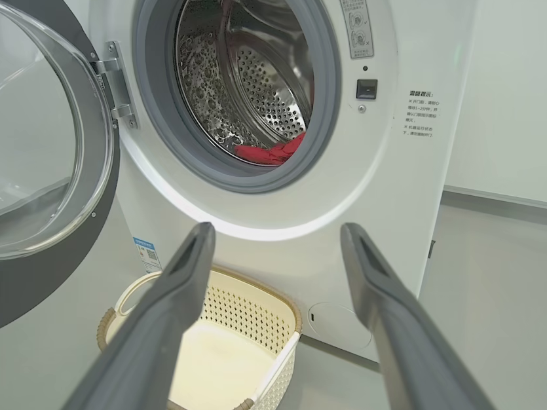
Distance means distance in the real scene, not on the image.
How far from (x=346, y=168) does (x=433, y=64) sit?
0.471 feet

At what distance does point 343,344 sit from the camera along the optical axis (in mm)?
532

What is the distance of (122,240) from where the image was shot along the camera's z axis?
0.92 meters

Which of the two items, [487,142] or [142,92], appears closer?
[142,92]

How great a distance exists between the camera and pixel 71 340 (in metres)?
0.61

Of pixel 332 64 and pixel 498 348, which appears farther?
pixel 498 348

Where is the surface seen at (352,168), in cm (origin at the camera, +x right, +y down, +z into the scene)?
(9.7, -4.5, 40.3)

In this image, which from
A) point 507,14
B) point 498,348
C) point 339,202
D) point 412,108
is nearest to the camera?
point 412,108

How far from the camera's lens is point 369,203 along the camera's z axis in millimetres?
397

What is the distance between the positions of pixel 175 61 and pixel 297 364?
21.66 inches

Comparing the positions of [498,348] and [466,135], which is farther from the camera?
[466,135]

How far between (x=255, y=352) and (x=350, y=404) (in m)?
0.18

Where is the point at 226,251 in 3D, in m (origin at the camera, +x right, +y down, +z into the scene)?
(-0.083, 0.082, 0.551)

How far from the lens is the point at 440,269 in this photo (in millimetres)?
728

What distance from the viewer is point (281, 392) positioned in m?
0.45

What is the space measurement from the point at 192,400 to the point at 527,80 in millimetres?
932

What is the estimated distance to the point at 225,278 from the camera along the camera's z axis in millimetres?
565

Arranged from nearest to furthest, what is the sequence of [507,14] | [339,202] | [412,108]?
[412,108] → [339,202] → [507,14]

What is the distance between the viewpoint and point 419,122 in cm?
33.5

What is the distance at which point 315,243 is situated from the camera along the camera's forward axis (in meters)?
0.46

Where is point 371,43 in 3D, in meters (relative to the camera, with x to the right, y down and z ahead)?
(0.098, -0.163, 0.336)

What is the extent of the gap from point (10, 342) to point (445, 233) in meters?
1.04

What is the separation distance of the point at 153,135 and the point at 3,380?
0.52m
